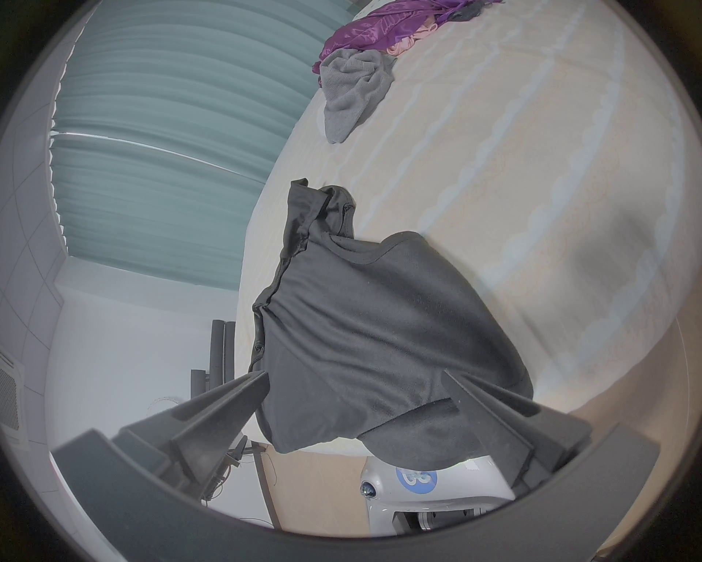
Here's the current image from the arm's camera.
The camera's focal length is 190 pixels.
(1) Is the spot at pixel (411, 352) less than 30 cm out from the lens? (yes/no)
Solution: yes
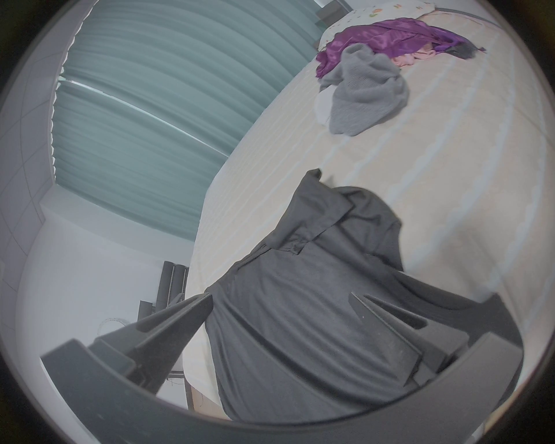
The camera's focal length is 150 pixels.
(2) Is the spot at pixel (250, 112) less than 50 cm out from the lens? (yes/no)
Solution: no
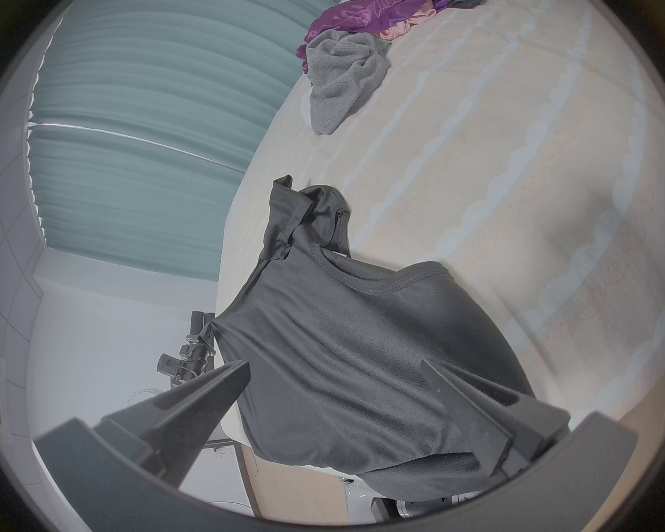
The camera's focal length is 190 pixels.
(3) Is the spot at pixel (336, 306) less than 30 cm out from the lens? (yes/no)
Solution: yes
